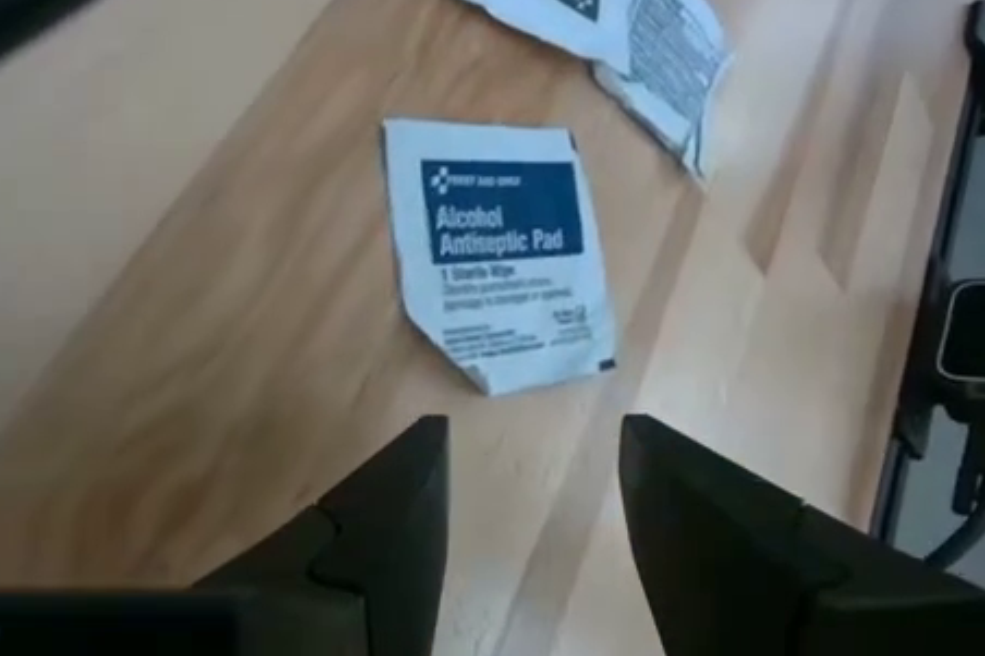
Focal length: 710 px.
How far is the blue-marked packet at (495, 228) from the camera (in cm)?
13.5
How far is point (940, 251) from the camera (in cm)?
28.5
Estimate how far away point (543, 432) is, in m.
0.140
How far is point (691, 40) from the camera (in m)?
0.176
